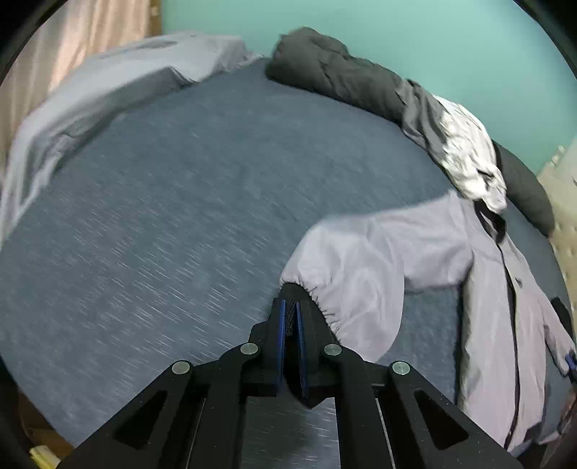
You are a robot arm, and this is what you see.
Of the bedspread at pixel (181, 217) and the spot at pixel (389, 107), the shallower in depth is the bedspread at pixel (181, 217).
Of the spot at pixel (165, 258) and the spot at pixel (369, 74), the one sitting further away is the spot at pixel (369, 74).
In the comparison between the spot at pixel (278, 103) and the spot at pixel (206, 355), the closer to the camera is the spot at pixel (206, 355).
